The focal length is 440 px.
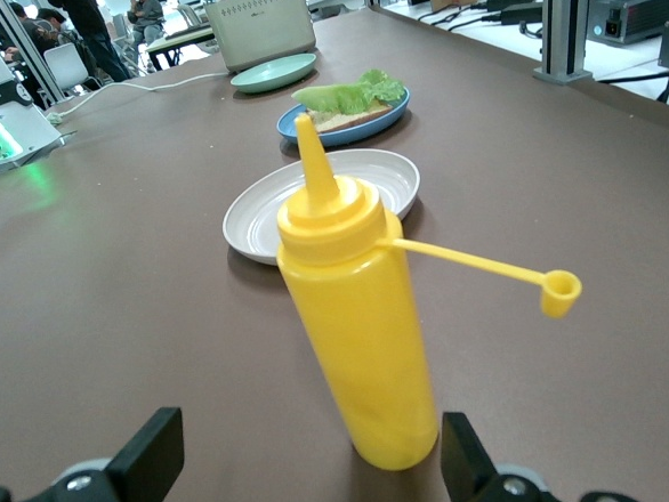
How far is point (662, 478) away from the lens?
18.9cm

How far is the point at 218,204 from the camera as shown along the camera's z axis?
0.543 meters

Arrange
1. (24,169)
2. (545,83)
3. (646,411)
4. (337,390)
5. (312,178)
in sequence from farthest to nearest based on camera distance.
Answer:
(24,169) → (545,83) → (646,411) → (337,390) → (312,178)

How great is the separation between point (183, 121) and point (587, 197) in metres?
0.788

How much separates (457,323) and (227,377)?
16.2 cm

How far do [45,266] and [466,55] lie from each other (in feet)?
2.458

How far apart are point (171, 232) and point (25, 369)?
0.200 metres

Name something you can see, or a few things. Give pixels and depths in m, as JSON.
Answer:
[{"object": "upright yellow bottle", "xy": [360, 328], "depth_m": 0.160}]

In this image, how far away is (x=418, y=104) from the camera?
0.654m

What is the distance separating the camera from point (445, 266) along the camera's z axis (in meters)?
0.344

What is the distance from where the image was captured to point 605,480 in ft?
0.637

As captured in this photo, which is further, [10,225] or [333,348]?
[10,225]

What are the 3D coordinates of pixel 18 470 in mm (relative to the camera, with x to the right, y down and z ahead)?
(-205, 143, 287)

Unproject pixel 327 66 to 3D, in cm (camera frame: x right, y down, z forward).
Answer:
(-1.6, -41.4, 99.8)

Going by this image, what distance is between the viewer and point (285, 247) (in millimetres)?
154

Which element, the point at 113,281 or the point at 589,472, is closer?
the point at 589,472

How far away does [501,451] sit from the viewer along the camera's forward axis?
217 millimetres

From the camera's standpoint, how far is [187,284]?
416 mm
